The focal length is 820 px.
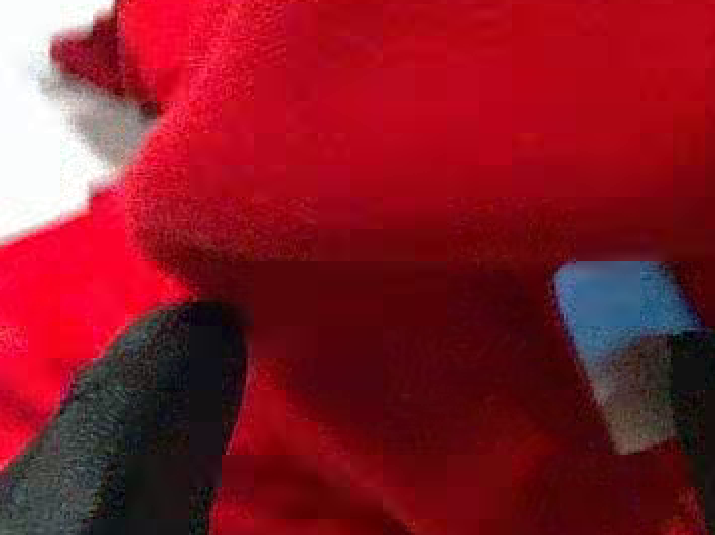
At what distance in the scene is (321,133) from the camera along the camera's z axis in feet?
0.249

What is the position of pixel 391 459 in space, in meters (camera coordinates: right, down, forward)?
(0.005, 0.028, 0.117)

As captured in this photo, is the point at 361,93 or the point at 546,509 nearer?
the point at 361,93

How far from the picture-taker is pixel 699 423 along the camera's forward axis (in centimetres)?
8.9

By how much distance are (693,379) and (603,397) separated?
0.012 m

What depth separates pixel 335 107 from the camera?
75 millimetres

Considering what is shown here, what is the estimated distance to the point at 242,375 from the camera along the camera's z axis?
102 mm

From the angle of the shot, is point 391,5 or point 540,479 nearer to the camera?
point 391,5

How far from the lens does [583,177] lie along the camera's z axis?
0.224 feet

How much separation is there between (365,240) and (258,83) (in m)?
0.018

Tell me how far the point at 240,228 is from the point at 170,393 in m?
0.017

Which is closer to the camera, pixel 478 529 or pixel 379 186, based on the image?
pixel 379 186

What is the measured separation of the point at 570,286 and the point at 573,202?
33mm

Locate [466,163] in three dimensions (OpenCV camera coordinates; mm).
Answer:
(10, -9, 72)

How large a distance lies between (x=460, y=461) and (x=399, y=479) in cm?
1.0

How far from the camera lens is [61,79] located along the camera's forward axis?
0.398 meters

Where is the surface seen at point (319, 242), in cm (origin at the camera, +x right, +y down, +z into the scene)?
(-0.3, -0.2, 7.8)

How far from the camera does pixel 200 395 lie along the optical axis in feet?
0.282

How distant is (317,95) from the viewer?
0.250 feet

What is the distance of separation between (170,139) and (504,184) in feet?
0.119

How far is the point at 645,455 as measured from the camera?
4.17 inches
